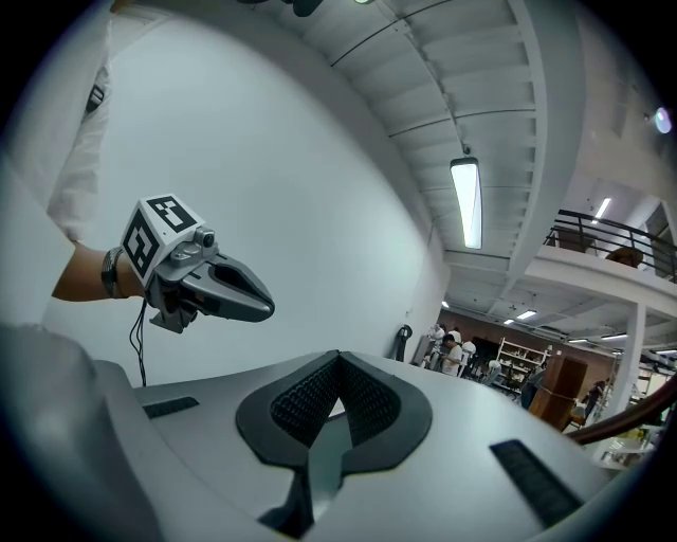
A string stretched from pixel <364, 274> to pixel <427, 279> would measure 1.53 metres.
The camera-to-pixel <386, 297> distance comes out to 1.44 metres.
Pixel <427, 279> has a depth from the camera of 2.19 metres.
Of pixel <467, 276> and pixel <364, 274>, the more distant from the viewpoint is pixel <467, 276>.
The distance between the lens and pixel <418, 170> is 1.35 metres.
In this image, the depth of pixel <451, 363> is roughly 2.41 metres.
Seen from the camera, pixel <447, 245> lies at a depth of 2.47 metres.
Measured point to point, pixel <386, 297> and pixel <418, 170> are 1.31 metres apart.
